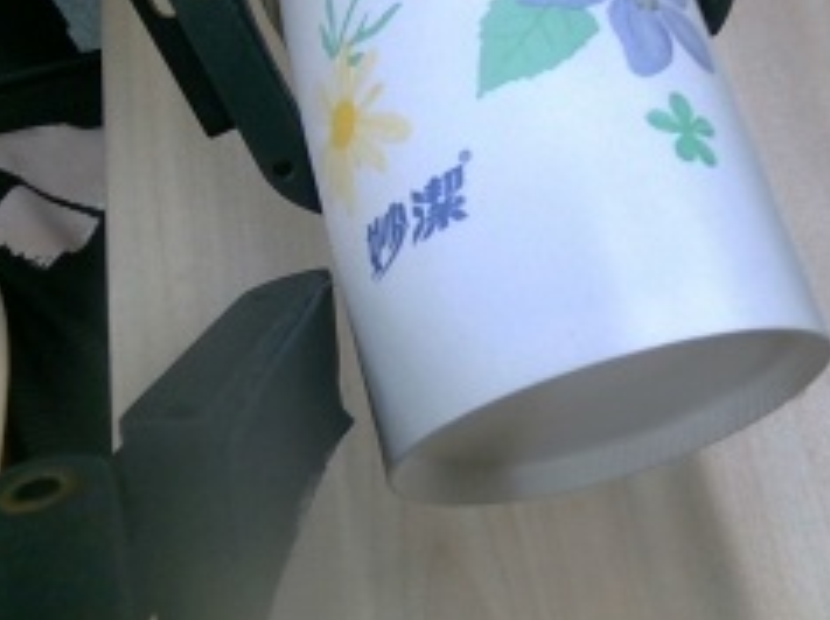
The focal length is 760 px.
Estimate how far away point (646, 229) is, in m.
0.072
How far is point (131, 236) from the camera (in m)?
0.185
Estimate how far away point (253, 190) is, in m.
0.186
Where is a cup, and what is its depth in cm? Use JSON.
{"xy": [576, 299], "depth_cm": 7.0}
